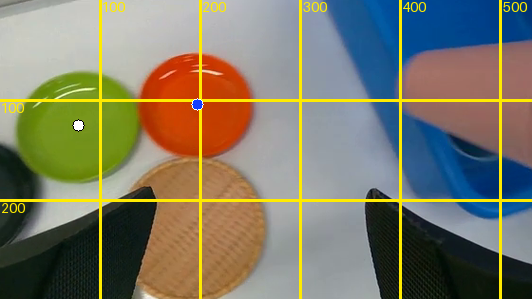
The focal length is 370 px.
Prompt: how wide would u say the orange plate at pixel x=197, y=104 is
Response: 15.0 cm.

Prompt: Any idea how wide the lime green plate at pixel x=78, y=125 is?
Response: 15.3 cm.

